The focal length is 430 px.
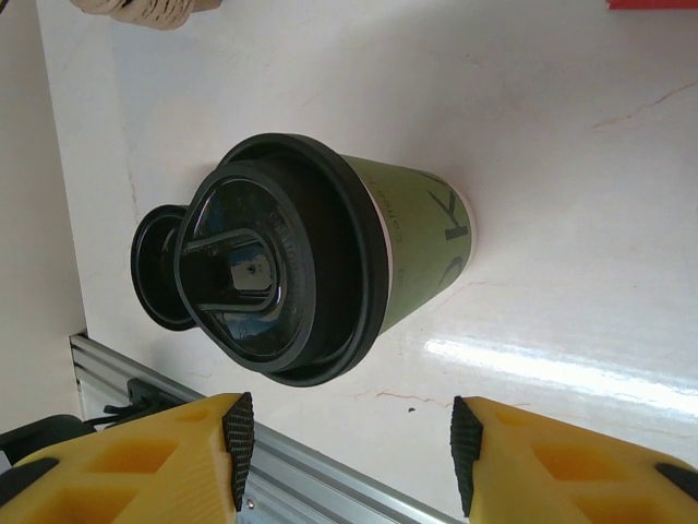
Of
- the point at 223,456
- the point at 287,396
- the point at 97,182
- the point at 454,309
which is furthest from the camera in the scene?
the point at 97,182

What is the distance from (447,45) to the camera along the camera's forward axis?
0.208m

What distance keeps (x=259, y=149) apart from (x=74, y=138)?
0.501 metres

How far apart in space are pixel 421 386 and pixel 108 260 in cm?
43.2

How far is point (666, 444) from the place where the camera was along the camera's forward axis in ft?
0.580

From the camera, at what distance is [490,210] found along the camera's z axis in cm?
20.8

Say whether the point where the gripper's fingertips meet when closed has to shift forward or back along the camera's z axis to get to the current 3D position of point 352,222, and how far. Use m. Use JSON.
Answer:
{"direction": "forward", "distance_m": 0.031}

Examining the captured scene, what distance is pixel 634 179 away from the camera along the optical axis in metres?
0.169

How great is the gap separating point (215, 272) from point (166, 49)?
296 millimetres

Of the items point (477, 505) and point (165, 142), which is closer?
point (477, 505)

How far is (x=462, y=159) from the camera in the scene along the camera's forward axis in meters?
0.213

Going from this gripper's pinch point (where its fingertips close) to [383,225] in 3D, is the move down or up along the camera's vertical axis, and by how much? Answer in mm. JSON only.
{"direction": "up", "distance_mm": 45}

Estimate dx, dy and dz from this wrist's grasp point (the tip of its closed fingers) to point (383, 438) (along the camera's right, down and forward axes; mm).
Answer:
(22, 81, 185)

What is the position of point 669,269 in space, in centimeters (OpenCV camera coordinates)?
(12.6, 0.3, 16.6)

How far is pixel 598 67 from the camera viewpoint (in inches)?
6.71

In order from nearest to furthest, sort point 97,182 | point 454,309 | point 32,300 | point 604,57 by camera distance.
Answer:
point 604,57 → point 454,309 → point 97,182 → point 32,300

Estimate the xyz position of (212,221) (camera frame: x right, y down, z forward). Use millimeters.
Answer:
(-48, -15, 152)

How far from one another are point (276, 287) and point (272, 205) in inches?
0.99

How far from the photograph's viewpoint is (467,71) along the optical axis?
0.670ft

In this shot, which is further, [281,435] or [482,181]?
[281,435]

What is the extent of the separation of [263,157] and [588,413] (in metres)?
0.181

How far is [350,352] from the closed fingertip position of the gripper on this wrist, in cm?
4.1

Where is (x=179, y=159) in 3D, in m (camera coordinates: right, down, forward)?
(-0.148, -0.090, 0.378)

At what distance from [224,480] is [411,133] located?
0.195m

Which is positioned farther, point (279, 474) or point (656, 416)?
point (279, 474)

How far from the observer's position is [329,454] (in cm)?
31.5

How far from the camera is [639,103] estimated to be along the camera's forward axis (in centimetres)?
16.4
